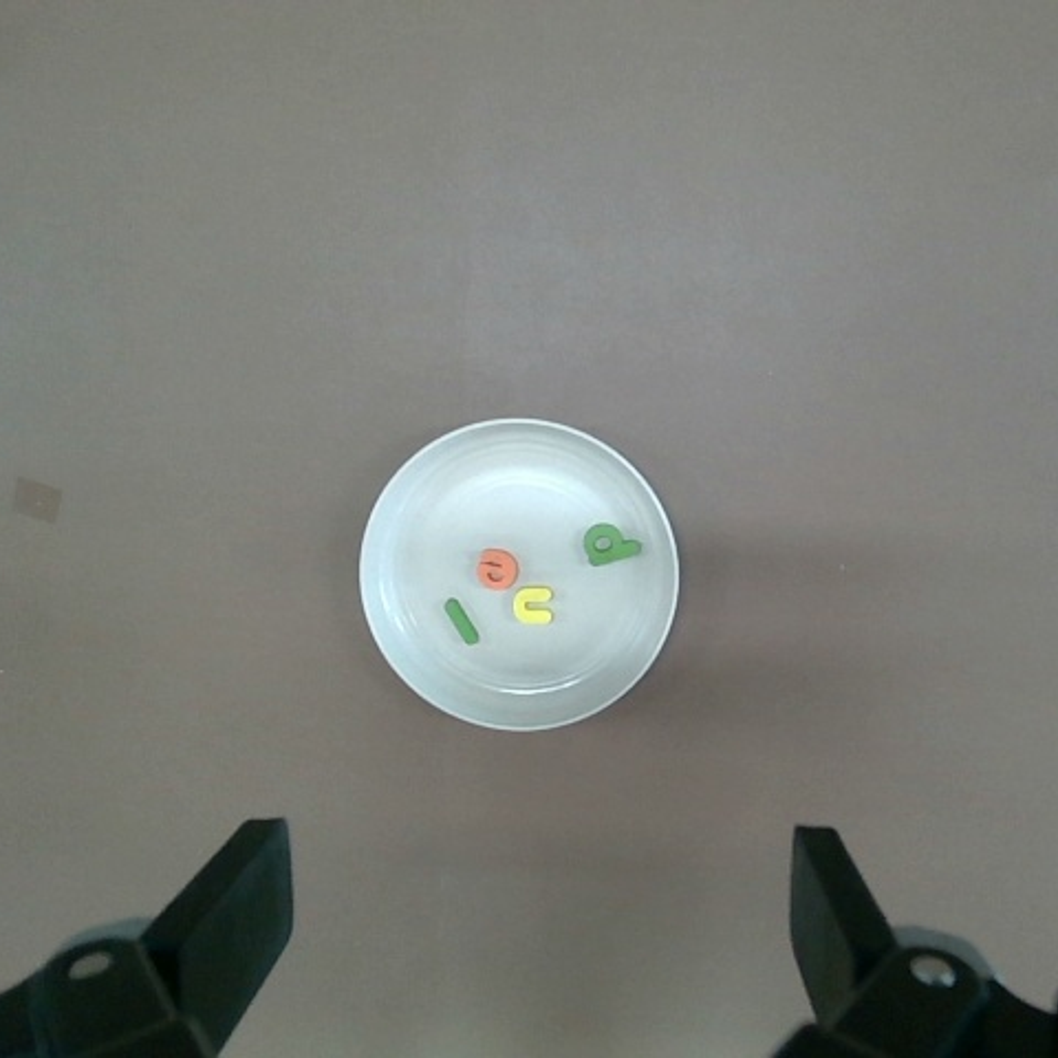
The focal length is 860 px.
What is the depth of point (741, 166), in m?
0.512
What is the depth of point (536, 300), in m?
0.527
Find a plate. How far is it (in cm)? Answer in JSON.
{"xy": [519, 552], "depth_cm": 54.8}
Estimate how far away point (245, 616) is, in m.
0.564
